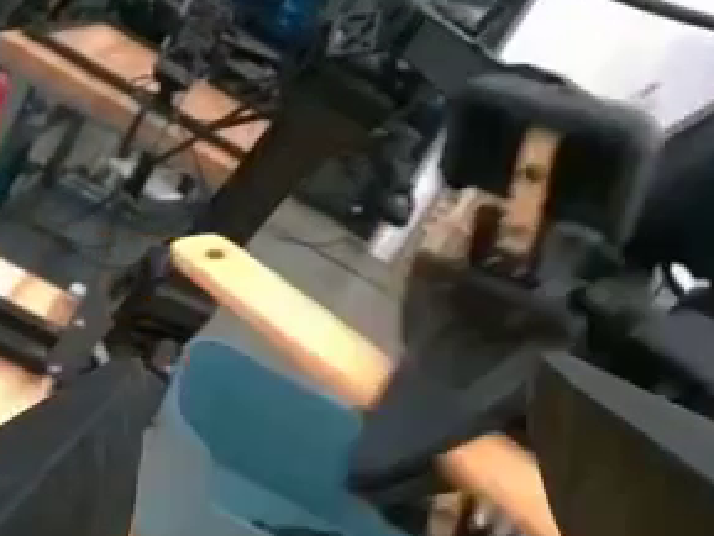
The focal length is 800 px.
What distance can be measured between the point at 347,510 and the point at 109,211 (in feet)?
8.667

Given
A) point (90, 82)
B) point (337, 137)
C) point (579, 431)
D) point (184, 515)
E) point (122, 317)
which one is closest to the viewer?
point (579, 431)

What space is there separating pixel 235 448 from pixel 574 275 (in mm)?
577

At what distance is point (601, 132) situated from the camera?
234mm

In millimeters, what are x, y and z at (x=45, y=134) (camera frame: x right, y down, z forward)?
(-1205, -516, 2976)

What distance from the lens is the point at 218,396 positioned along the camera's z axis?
74.6cm

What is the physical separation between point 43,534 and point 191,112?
6.928 ft

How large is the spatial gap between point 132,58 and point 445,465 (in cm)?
237.8

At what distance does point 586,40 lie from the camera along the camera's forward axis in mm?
4828

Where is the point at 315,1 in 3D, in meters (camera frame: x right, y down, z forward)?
(-0.187, -1.138, 3.392)

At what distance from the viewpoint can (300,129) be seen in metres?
0.674

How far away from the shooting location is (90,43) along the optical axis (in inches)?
87.89

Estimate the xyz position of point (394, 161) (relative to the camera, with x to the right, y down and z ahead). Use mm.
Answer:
(92, -283, 2150)

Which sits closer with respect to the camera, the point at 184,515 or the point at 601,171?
the point at 601,171

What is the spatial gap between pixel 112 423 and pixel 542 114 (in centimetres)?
18.7

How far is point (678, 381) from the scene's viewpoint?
257 millimetres

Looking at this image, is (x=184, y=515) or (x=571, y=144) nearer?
(x=571, y=144)

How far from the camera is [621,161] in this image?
23.1 cm

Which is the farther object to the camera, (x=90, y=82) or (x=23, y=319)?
(x=90, y=82)

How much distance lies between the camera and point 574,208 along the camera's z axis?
245 mm

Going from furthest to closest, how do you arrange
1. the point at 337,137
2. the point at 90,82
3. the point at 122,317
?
the point at 90,82
the point at 122,317
the point at 337,137

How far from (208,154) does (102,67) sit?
431mm

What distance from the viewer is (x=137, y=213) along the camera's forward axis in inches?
126.64
